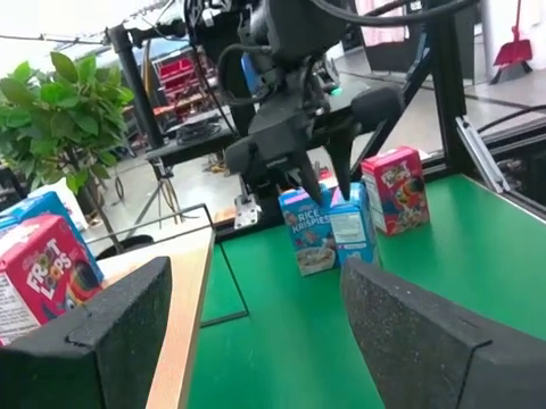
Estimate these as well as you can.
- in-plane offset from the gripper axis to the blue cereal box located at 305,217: 10.5 centimeters to the right, 13.7 centimeters down
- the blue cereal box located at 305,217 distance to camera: 52.6 centimeters
